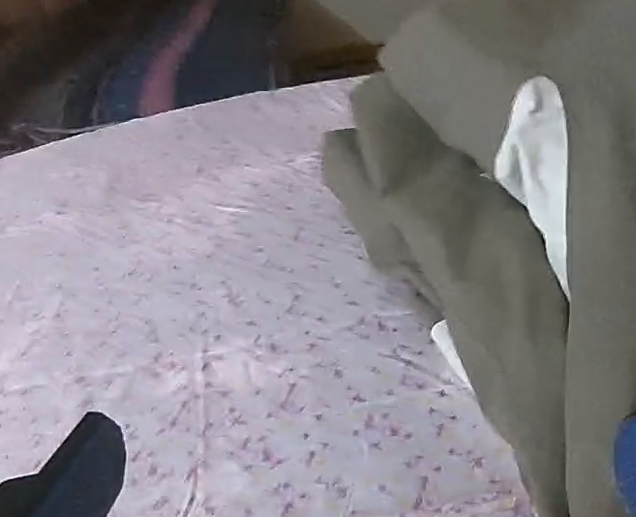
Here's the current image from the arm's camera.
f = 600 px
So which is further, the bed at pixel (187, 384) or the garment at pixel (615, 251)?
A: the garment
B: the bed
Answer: B
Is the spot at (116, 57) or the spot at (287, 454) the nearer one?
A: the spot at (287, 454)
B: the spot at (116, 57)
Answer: A
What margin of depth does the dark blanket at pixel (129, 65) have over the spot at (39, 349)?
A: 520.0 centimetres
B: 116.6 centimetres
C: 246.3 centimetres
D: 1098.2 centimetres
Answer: B
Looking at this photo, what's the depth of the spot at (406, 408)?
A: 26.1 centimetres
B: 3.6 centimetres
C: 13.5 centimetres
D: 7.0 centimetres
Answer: A
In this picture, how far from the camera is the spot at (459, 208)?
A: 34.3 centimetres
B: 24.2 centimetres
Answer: B
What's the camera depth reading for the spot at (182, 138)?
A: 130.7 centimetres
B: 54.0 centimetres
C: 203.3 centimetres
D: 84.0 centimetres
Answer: B
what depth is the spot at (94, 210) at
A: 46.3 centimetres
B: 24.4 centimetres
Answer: A
